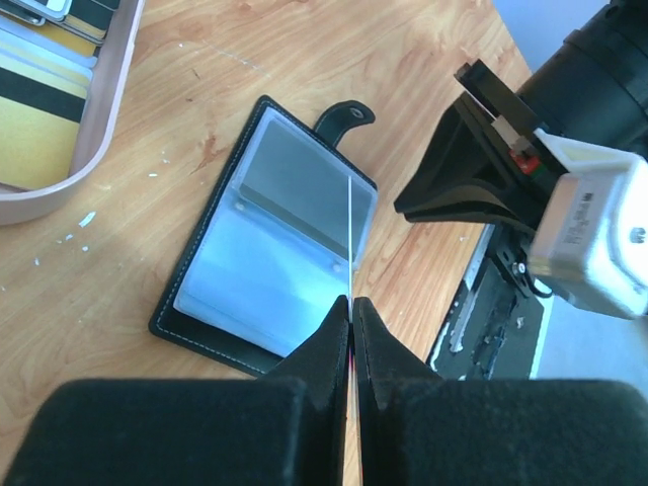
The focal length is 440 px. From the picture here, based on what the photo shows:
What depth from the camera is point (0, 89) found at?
0.184m

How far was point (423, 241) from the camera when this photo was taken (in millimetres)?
347

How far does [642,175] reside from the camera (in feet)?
0.430

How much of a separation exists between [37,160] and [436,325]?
268mm

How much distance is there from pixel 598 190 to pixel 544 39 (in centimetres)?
61.4

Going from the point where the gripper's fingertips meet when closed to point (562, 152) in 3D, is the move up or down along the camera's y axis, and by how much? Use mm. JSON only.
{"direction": "up", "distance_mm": 55}

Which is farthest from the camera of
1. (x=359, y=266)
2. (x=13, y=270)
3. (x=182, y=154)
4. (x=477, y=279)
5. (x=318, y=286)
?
(x=477, y=279)

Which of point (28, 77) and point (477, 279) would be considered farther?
point (477, 279)

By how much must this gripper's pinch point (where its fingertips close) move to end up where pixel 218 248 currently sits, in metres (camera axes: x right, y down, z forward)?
(-0.063, -0.017, 0.075)

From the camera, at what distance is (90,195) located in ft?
0.667

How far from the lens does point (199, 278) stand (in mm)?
213

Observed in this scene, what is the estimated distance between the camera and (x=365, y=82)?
349 millimetres

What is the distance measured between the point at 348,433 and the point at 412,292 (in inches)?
10.58

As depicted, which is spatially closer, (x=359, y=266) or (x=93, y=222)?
(x=93, y=222)

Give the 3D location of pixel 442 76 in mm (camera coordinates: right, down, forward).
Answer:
(120, -168, 433)

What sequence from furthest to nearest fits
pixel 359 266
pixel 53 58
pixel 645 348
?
pixel 645 348 > pixel 359 266 > pixel 53 58

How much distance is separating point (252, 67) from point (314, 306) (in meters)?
0.155

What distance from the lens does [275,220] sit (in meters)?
0.250

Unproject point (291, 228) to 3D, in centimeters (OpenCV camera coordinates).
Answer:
(-1.8, -0.8, 25.3)

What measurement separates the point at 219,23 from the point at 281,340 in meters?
0.195

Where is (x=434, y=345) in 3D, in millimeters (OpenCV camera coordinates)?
(84, 78, 325)

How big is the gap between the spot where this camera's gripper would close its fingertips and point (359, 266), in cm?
14.7

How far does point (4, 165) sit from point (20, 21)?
0.215ft

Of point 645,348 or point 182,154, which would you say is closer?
point 182,154

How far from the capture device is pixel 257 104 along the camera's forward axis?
27.2cm

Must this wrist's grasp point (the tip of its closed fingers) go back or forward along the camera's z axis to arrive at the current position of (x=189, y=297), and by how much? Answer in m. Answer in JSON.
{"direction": "forward", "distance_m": 0.058}

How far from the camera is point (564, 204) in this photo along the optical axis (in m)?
0.146
